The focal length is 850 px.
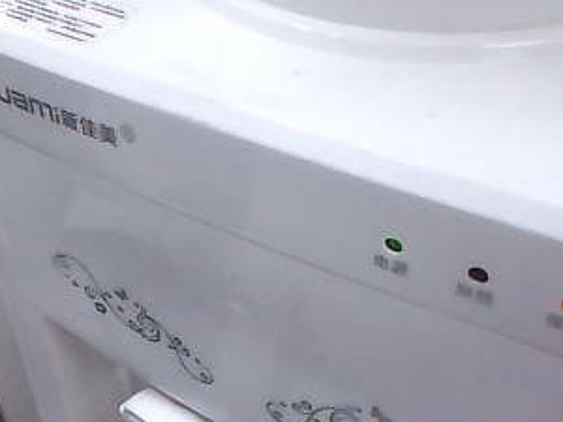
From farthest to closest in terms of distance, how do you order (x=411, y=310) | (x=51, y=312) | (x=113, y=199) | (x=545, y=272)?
(x=51, y=312) > (x=113, y=199) > (x=411, y=310) > (x=545, y=272)

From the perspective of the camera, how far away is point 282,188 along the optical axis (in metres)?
0.255

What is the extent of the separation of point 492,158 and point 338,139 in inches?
1.64

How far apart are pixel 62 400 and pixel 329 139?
0.852 ft

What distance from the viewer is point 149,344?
0.347 metres

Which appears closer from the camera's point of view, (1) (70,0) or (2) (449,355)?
(2) (449,355)

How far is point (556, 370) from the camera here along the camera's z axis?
0.241 m

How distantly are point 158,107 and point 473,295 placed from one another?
4.32 inches

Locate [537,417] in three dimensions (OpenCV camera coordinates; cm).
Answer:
(7.3, 5.9, 25.5)

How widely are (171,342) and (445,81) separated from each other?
15.0cm

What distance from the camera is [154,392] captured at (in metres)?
0.371

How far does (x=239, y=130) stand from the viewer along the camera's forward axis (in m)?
0.254

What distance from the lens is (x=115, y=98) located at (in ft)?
0.897

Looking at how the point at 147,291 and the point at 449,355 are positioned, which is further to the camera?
the point at 147,291

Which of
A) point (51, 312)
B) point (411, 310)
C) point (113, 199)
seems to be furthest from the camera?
point (51, 312)

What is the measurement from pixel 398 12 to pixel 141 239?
0.120m

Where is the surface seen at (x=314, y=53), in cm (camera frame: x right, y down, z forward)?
(1.1, -5.1, 27.7)

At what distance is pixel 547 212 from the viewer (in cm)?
22.0

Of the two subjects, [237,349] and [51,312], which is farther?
[51,312]

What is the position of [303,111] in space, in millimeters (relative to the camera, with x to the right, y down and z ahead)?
(6, -30, 254)

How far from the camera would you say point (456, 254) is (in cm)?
23.5

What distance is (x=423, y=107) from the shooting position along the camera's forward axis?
0.252 m

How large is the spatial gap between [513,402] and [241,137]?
110 millimetres
